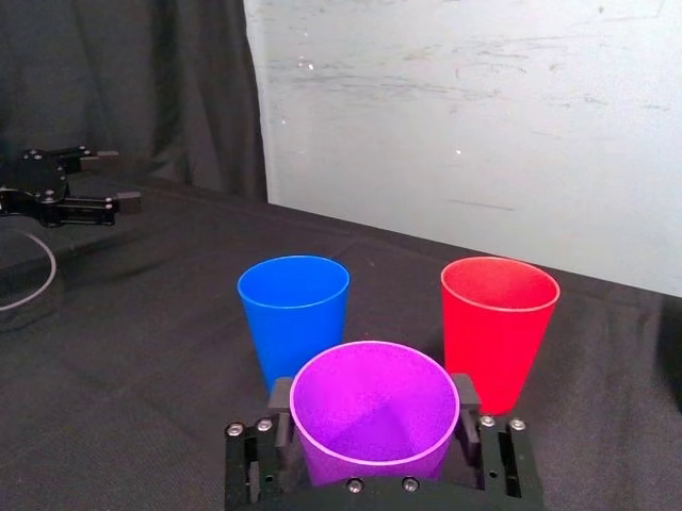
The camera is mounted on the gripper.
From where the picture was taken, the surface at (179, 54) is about 32.0 inches away.
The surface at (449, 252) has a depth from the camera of 18.1 inches.
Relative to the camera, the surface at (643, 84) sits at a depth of 21.8 inches.
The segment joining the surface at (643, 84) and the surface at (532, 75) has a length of 5.6 inches.
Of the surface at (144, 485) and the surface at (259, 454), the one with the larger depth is the surface at (144, 485).
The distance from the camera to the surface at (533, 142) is 25.8 inches.
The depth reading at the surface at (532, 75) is 24.5 inches.
